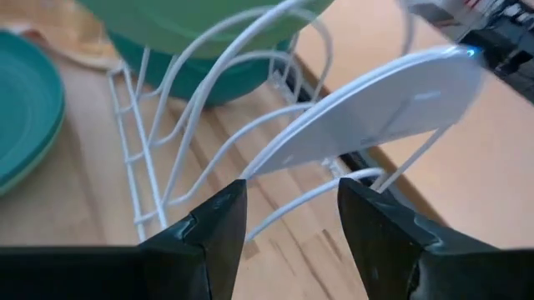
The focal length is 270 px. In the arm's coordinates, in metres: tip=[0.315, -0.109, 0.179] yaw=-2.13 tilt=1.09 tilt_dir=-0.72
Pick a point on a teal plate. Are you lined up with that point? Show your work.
Teal plate: pixel (32, 105)
Where the gripper would land if lowered straight down: (217, 299)
Gap right in the picture ~ -0.214 m
Gap up in the picture ~ 0.155 m
Picture right, in the arm's axes = (cos(yaw), sin(yaw)) = (cos(-2.13), sin(-2.13)) = (-0.531, -0.848)
Picture up, in the arm's axes = (-sin(yaw), cos(yaw)) = (0.848, -0.531)
Move = gap right * picture right + gap up * picture up = -0.214 * (-0.531, -0.848) + 0.155 * (0.848, -0.531) = (0.245, 0.099) m
New position = tip + move = (0.315, -0.109) + (0.245, 0.099) = (0.560, -0.010) m
Length of the move = sqrt(0.245**2 + 0.099**2) = 0.264 m
Lined up (within 0.02 m)? 0.264 >= 0.02, so no
